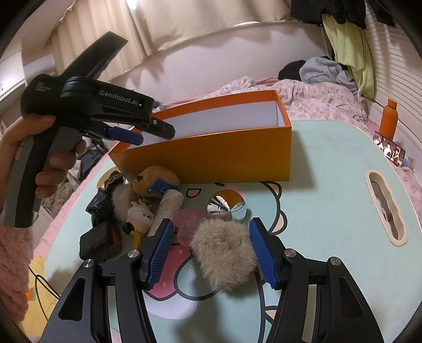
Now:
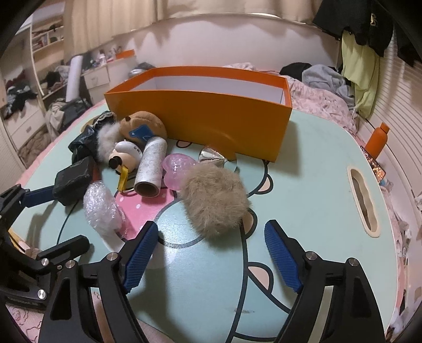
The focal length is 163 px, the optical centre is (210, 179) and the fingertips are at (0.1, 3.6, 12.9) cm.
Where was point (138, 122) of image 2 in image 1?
[152, 177]
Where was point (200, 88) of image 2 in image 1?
[199, 128]
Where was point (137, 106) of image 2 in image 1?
[144, 160]
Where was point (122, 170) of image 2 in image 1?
[135, 235]
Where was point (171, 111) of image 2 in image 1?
[178, 159]
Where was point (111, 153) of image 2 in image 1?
[124, 218]
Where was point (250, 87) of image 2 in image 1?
[248, 112]
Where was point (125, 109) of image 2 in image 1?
[133, 166]
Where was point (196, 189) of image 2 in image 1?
[204, 252]
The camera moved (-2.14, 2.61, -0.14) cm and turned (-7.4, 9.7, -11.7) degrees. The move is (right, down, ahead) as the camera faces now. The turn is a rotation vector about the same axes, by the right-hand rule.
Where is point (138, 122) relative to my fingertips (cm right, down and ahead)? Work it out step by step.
Match in image 1: (152, 177)
Lens distortion: too large to triangulate
Estimated depth ≈ 14.8 cm
Right of the camera ≈ -7.4 cm
Down from the camera ≈ -5.9 cm
Offset = (right, down, depth) − fingertips = (-7.4, -5.9, 14.8) − (0.1, 3.6, 12.9) = (-7.5, -9.5, 1.9) cm
Is that point where the fingertips would close? no
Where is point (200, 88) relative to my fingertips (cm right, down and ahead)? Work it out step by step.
Match in image 1: (199, 128)
Lens distortion: too large to triangulate
Estimated depth ≈ 25.6 cm
Right of the camera ≈ -1.9 cm
Down from the camera ≈ -16.2 cm
Offset = (right, down, depth) − fingertips = (-1.9, -16.2, 25.6) − (0.1, 3.6, 12.9) = (-2.0, -19.8, 12.7) cm
Is that point where the fingertips would close? no
